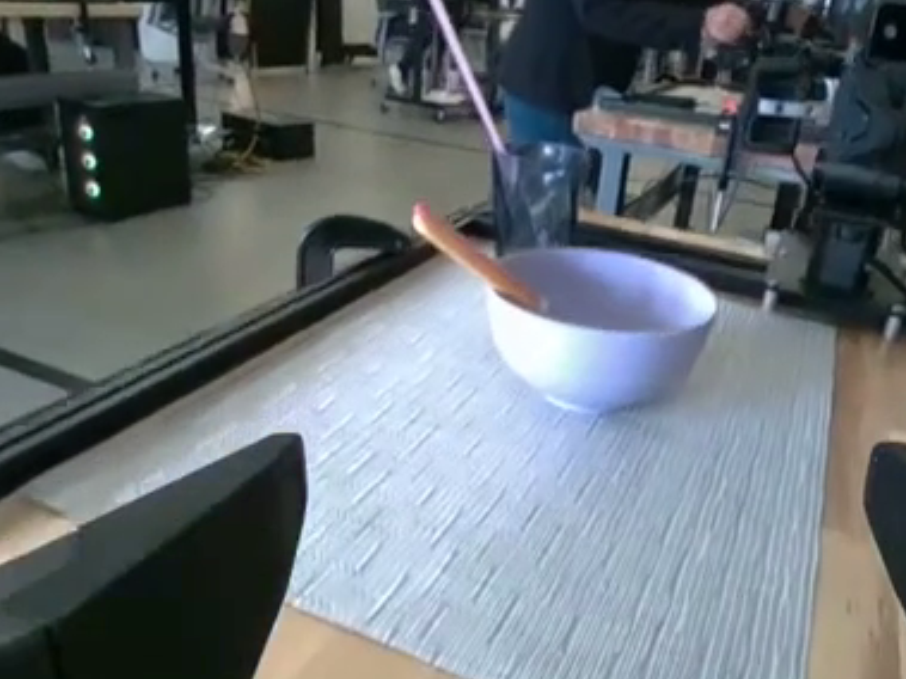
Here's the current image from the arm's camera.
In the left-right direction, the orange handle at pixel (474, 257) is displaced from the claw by 5.0 centimeters to the left.
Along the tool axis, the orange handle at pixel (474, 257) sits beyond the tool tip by 40.4 centimeters.
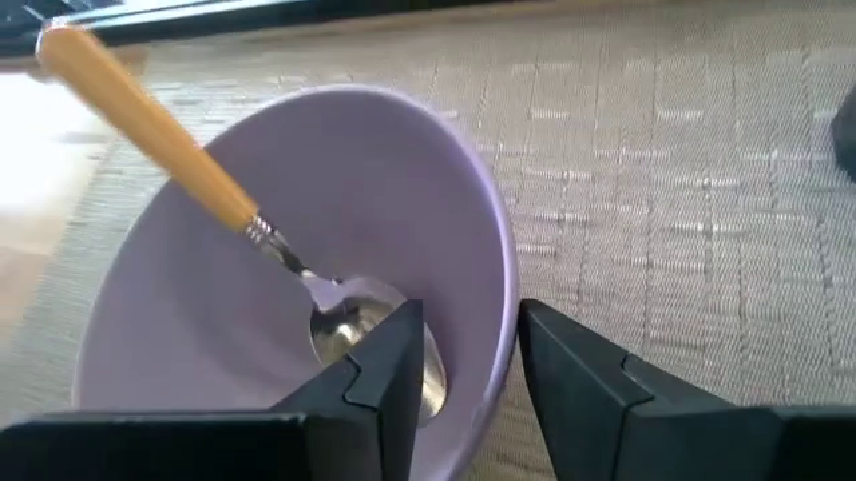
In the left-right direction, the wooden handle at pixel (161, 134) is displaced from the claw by 9.0 centimeters to the left.
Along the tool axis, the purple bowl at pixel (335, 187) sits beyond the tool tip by 6.0 centimeters.
